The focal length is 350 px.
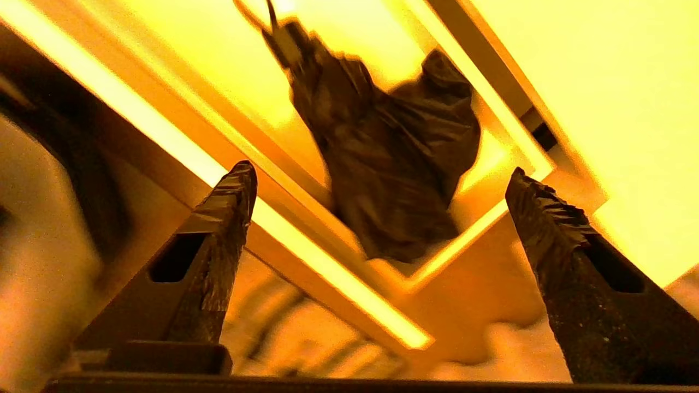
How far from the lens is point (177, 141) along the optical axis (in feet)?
0.87

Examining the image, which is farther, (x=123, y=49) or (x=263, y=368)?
(x=263, y=368)

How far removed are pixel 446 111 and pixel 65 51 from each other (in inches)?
11.82

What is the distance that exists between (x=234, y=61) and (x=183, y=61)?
47 millimetres

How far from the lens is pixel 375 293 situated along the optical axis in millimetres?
322

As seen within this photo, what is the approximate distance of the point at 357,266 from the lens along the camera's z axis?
0.34 meters

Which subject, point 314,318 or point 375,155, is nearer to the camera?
point 375,155

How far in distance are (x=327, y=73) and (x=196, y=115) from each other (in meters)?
0.13

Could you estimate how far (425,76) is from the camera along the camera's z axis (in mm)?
338

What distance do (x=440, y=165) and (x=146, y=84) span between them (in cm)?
27.2

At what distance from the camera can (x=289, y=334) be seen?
2.538 feet

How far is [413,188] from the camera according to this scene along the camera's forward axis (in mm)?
338

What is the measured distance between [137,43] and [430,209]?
31.4 cm

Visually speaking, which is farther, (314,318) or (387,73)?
(314,318)

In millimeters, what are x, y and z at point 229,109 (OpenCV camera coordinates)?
(-122, -88, 350)

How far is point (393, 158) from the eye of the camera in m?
0.33

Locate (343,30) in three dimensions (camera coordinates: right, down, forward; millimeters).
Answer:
(-8, -159, 333)

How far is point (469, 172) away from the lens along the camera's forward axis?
389mm

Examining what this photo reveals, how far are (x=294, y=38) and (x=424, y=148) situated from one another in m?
0.16

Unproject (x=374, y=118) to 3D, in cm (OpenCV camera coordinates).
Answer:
(2.2, -7.5, 33.3)

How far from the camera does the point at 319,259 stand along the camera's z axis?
301 mm
